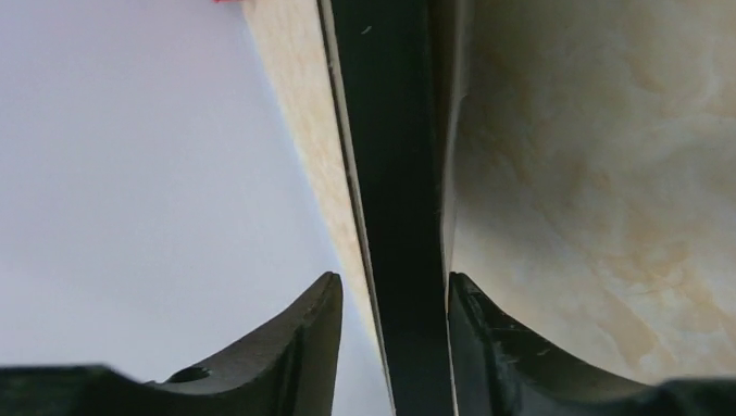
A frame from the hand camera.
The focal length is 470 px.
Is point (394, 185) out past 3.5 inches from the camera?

yes

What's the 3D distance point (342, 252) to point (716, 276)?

492 millimeters

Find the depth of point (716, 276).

170 millimeters

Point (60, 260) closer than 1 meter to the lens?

yes

